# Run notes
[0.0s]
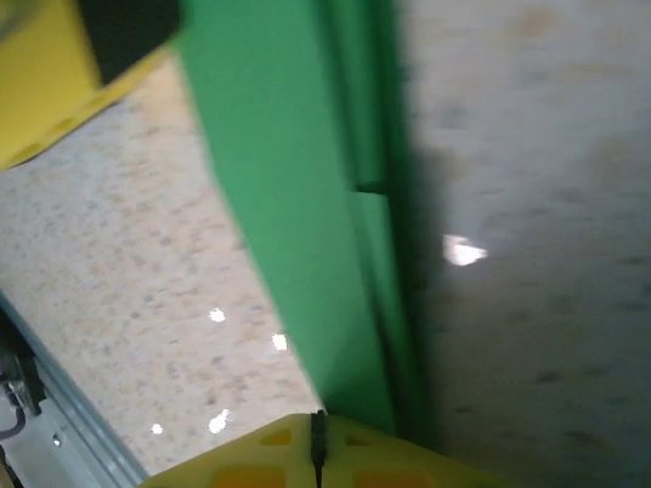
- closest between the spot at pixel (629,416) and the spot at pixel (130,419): the spot at pixel (629,416)
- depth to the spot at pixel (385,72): 6.8 cm
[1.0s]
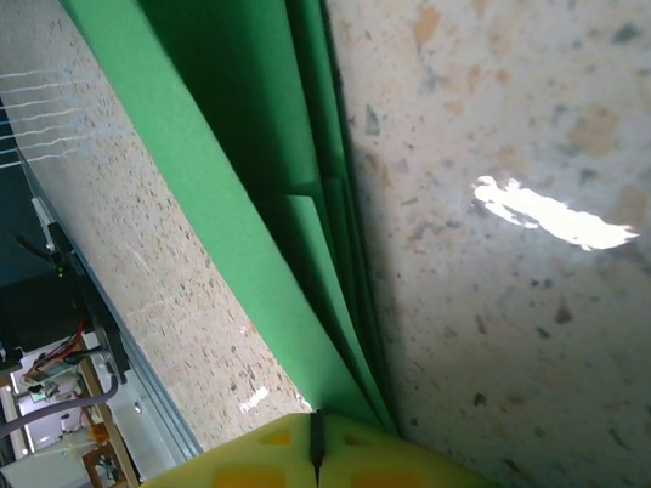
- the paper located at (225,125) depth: 8.2 cm
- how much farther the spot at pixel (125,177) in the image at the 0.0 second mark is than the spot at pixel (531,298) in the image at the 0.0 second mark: 7.0 cm
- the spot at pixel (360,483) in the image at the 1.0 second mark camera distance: 6.4 cm
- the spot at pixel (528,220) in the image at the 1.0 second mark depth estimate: 4.7 cm
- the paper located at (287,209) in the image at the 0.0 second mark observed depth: 8.8 cm
